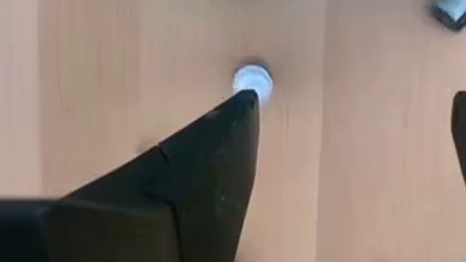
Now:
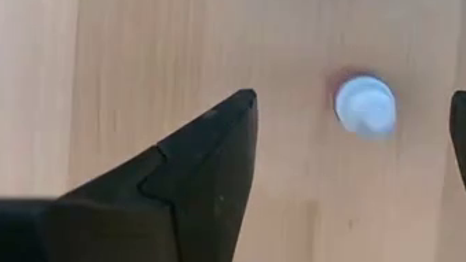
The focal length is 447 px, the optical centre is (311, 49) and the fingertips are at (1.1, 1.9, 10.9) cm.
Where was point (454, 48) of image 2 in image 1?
[320, 40]
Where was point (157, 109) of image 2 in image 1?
[107, 102]
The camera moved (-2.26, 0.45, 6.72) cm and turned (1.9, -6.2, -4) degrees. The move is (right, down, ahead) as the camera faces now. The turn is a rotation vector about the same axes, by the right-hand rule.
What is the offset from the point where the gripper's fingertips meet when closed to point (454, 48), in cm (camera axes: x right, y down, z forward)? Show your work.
Same point in image 1: (320, 40)
Lens distortion: small
Without the rotation = (320, 40) rotated by (-1.9, 6.2, 4) degrees = (369, 57)
Shift in x = 369 - 454 = -85 px
Pixels from centre = 369 - 311 = 58 px
Depth = (focal length × move right - pixels from centre × move ahead) / shift = (447 × (-2.26) - 58 × 6.72) / (-85) = (-1010.22 - 389.76) / (-85) = -1399.98 / (-85) = 16.5 cm
Right of the camera = (x - centre x) × depth / focal length = (454 - 311) × 16.5 / 447 = 5.3 cm
Down from the camera = (y - centre y) × depth / focal length = (48 - 49) × 16.5 / 447 = 0.0 cm
Offset = (right, down, depth) - fingertips = (5.3, 0.0, 16.5) - (1.1, 1.9, 10.9) = (4.2, -1.9, 5.6) cm
Between the fingers? no
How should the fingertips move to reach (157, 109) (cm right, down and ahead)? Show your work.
Same point in image 1: (107, 102)
Lens distortion: small, but there's too little parallax to triangulate reliably
Estimated depth ≈ 16.4 cm
Right of the camera = (x - centre x) × depth / focal length = (157 - 311) × 16.4 / 447 = -5.7 cm
Down from the camera = (y - centre y) × depth / focal length = (109 - 49) × 16.4 / 447 = 2.2 cm
Offset = (right, down, depth) - fingertips = (-5.7, 2.2, 16.4) - (1.1, 1.9, 10.9) = (-6.8, 0.3, 5.5) cm
Between the fingers? no
